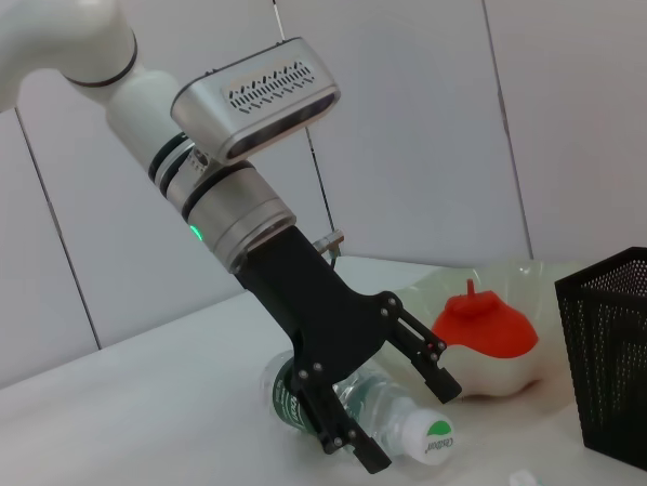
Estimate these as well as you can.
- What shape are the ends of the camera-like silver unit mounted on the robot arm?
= Its ends are rounded.
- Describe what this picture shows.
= A robot arm with a black two-fingered gripper reaches over a clear plastic bottle on a white table, with a pale bowl holding a red object and a black mesh container nearby.
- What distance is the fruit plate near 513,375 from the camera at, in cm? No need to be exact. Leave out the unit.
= 47
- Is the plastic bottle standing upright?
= No, it's on its side.
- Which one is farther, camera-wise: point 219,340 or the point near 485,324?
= point 219,340
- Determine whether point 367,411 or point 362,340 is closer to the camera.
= point 362,340
